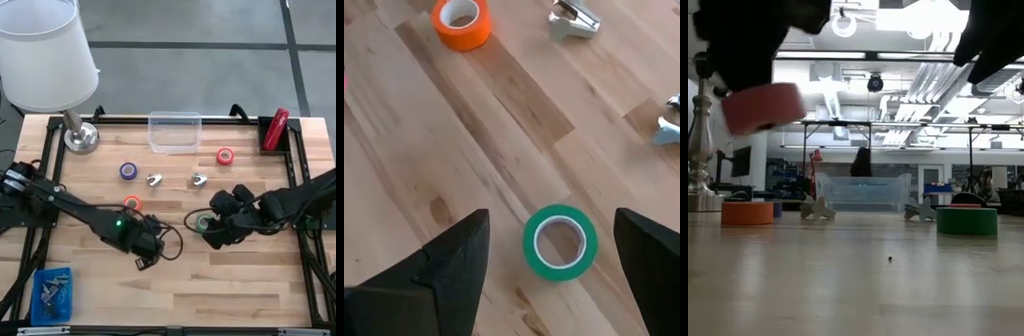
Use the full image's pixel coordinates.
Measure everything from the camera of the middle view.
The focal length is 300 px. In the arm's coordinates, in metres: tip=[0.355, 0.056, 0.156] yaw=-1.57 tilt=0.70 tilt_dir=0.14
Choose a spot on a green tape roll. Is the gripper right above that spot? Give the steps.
Green tape roll: pixel (560, 244)
Going straight down, the gripper lands at: (562, 251)
Error right in the image ≈ -0.002 m
Error up in the image ≈ 0.006 m
Image right, in the arm's axes = (cos(yaw), sin(yaw)) = (cos(-1.57), sin(-1.57)) = (0.001, -1.000)
Image up, in the arm's axes = (-sin(yaw), cos(yaw)) = (1.000, 0.001)
Move = error right * image right + error up * image up = -0.002 * (0.001, -1.000) + 0.006 * (1.000, 0.001) = (0.006, 0.002) m
Target = tip + move = (0.355, 0.056) + (0.006, 0.002) = (0.361, 0.058) m
Distance to move = sqrt(0.006^2 + 0.002^2) = 0.006 m
Lined up (within 0.02 m)? 0.006 < 0.02, so yes
